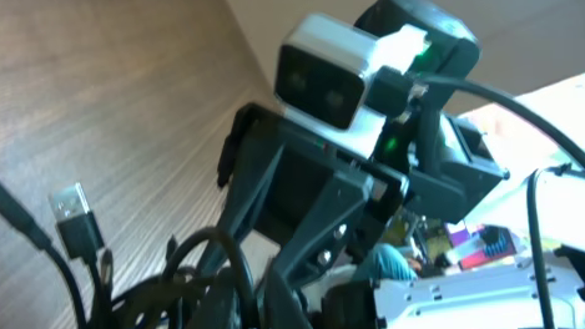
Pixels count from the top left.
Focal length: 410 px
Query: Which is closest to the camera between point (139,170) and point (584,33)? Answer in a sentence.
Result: Of point (139,170) and point (584,33), the lower depth value goes to point (139,170).
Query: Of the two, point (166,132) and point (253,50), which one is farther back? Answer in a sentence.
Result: Looking at point (166,132) and point (253,50), the one further back is point (253,50).
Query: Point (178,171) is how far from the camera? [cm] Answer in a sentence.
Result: The camera's distance to point (178,171) comes out to 49.2cm.
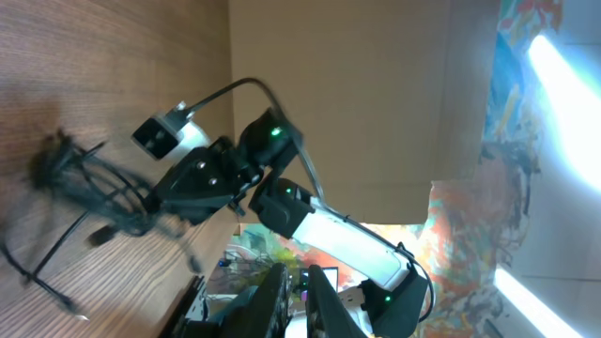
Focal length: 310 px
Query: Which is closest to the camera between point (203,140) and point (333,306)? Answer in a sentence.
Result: Of point (203,140) and point (333,306), the lower depth value goes to point (333,306).
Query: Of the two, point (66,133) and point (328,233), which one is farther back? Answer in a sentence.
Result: Looking at point (66,133) and point (328,233), the one further back is point (328,233).
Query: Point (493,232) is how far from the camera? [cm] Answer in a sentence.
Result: The camera's distance to point (493,232) comes out to 263.0cm.
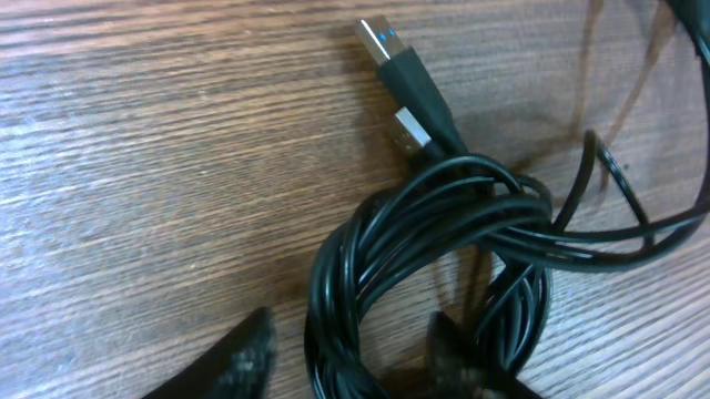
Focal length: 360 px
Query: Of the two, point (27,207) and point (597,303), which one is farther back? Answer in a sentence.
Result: Looking at point (27,207) and point (597,303), the one further back is point (597,303).
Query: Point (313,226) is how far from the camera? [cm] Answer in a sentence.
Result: The camera's distance to point (313,226) comes out to 11.1cm.
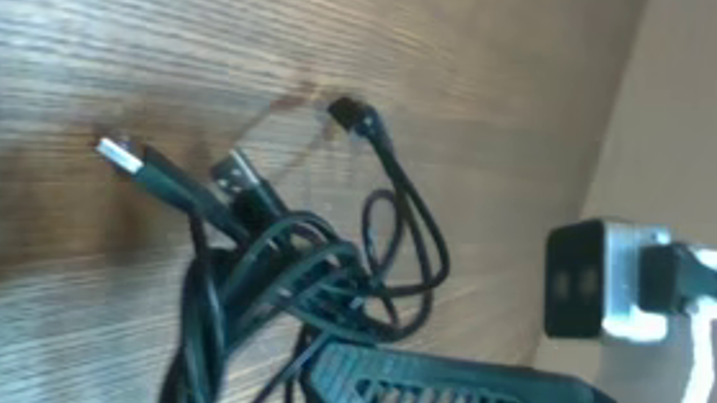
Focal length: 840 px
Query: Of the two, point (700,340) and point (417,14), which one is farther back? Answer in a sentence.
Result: Looking at point (700,340) and point (417,14), the one further back is point (417,14).
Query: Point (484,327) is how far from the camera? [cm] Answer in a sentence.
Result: The camera's distance to point (484,327) comes out to 68.8cm.
